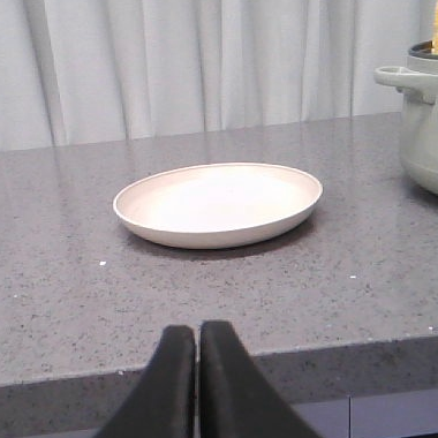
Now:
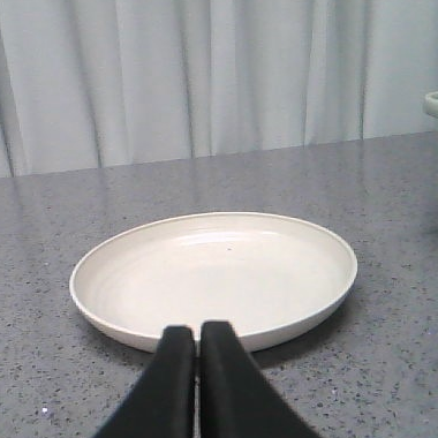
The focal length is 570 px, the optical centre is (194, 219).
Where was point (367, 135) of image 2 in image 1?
[354, 113]
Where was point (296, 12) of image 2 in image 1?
[294, 8]
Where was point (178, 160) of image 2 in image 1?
[193, 134]
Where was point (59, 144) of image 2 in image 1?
[93, 120]
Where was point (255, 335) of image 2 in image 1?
[244, 230]
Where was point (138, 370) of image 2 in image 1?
[163, 258]
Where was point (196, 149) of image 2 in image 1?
[208, 125]
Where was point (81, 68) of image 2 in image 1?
[112, 55]
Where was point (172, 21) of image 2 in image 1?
[189, 16]
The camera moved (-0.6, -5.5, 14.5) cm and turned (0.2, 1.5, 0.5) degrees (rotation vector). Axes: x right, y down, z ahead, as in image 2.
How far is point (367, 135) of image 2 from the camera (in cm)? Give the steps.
In image 1: (354, 113)
Lens distortion: small
Corrected for the turn = (354, 113) rotated by (-0.2, -1.5, -0.5) degrees = (337, 114)
Disparity in x = 337 - 367 = -30 px
Pixels from centre = 337 - 194 = 143 px
Depth = (focal length × move right - pixels from centre × move ahead) / disparity = (570 × (-0.6) - 143 × 14.5) / (-30) = (-342 - 2073.5) / (-30) = -2415.5 / (-30) = 80.5 cm
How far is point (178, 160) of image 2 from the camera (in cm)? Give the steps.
In image 1: (193, 134)
Lens distortion: small
Corrected for the turn = (193, 134) rotated by (-0.2, -1.5, -0.5) degrees = (177, 136)
Disparity in y = 136 - 160 = -24 px
Pixels from centre = 136 - 219 = -83 px
Depth = (focal length × move down - pixels from centre × move ahead) / disparity = (570 × (-5.5) - (-83) × 14.5) / (-24) = (-3135 - (-1203.5)) / (-24) = -1931.5 / (-24) = 80.5 cm
